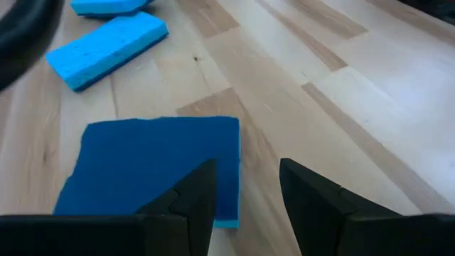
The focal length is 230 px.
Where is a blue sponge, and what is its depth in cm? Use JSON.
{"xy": [95, 54], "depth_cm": 20.6}
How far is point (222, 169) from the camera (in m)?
0.124
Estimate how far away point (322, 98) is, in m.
0.162
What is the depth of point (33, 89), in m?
0.214
